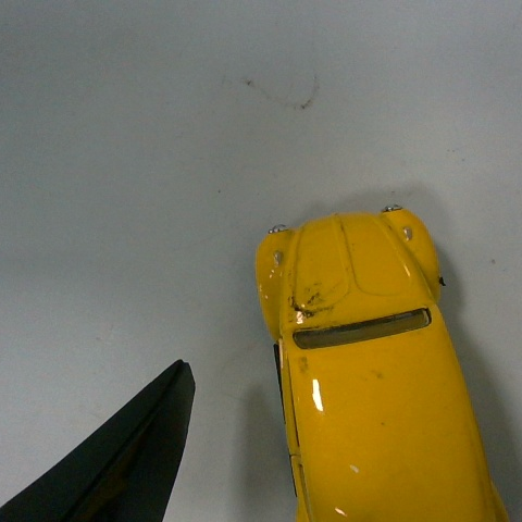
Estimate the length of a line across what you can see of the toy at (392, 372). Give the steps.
Physical size ≈ 4.0 cm
Endpoints: (281, 391), (458, 361)
Size in the image = √((458 − 281)² + (391 − 361)²) = 180 px
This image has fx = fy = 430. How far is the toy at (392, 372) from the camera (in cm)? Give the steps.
Distance = focal length × physical size ÷ size in the image = 430 × 4.0 ÷ 180 = 9.6 cm
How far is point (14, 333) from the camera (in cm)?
12.7
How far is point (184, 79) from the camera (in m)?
0.155
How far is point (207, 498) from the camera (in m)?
0.113
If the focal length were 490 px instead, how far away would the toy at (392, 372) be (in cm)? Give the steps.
Distance = focal length × physical size ÷ size in the image = 490 × 4.0 ÷ 180 = 10.9 cm
